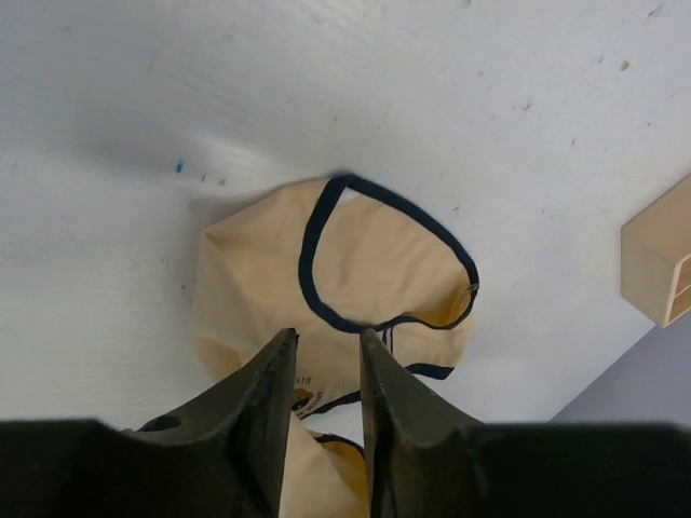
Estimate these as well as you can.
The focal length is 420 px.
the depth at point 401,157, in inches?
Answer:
~8.2 in
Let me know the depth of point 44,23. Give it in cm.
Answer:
~11.9 cm
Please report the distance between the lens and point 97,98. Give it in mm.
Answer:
~136 mm
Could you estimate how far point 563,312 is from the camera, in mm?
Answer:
~438 mm
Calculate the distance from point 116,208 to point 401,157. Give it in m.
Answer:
~0.129 m
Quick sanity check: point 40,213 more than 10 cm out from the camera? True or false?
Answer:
true
